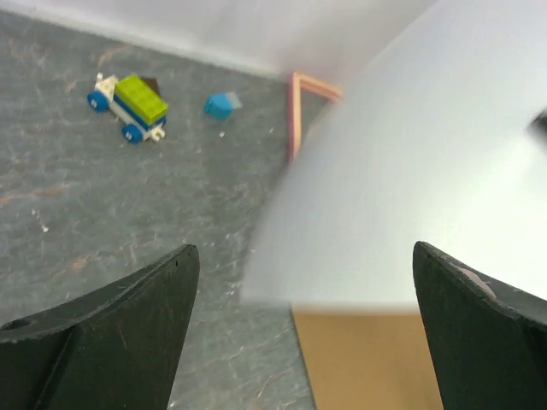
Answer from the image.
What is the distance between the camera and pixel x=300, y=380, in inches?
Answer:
around 20.4 inches
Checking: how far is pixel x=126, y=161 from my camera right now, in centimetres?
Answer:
around 54.0 centimetres
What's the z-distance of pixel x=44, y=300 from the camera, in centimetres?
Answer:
around 43.5 centimetres
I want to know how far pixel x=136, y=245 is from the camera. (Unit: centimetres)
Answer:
around 49.9 centimetres
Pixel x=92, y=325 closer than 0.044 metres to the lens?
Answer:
nope
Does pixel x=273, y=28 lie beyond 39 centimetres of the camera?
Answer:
yep
